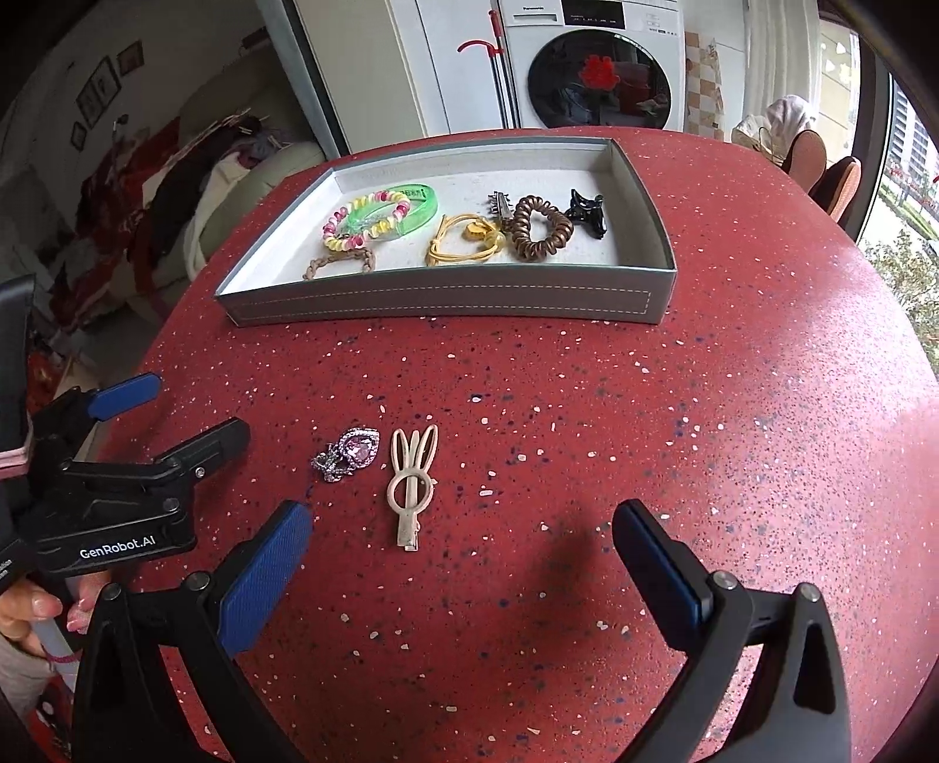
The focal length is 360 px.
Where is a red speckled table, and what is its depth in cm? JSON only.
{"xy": [705, 411], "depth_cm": 13.7}
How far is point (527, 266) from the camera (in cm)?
15.3
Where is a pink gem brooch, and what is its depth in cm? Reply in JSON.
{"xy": [350, 452], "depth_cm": 14.9}
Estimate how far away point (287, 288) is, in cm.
19.2
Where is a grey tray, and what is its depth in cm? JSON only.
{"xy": [446, 303], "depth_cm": 18.7}
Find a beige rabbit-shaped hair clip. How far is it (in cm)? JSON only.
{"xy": [411, 488], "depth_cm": 14.3}
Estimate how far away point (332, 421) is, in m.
0.175
